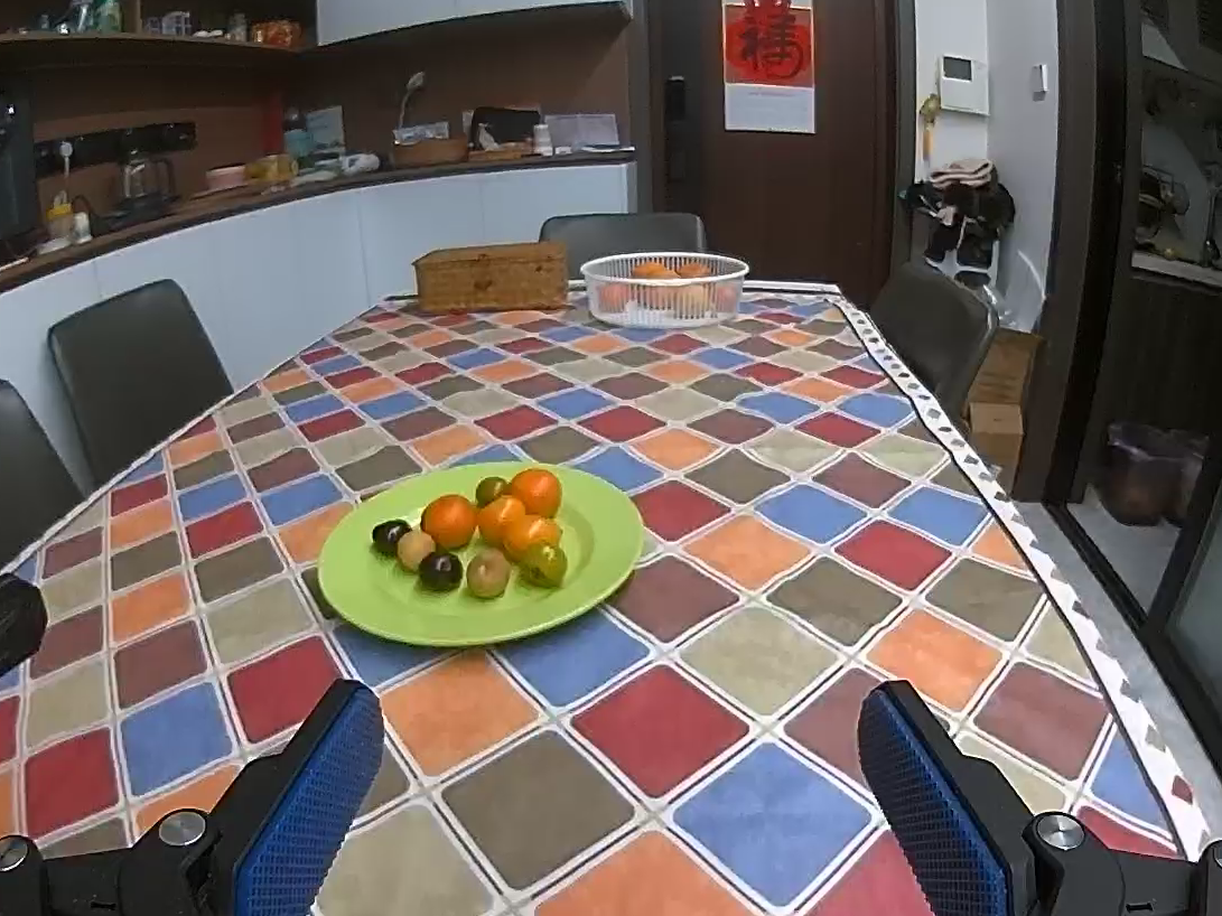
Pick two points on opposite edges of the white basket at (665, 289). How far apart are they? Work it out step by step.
True span ≈ 23.7 cm
Opposite edges: (586, 294), (744, 283)
Span in the image = √((744 - 586)² + (294 - 283)²) = 158 px
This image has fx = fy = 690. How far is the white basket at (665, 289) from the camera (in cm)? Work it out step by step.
Depth = focal length × true span / span in the image = 690 × 23.7 / 158 = 103.5 cm
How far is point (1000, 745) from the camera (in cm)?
30.3
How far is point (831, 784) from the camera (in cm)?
29.5
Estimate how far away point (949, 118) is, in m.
1.99
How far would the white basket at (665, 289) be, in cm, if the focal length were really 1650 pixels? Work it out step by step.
Depth = focal length × true span / span in the image = 1650 × 23.7 / 158 = 247.5 cm
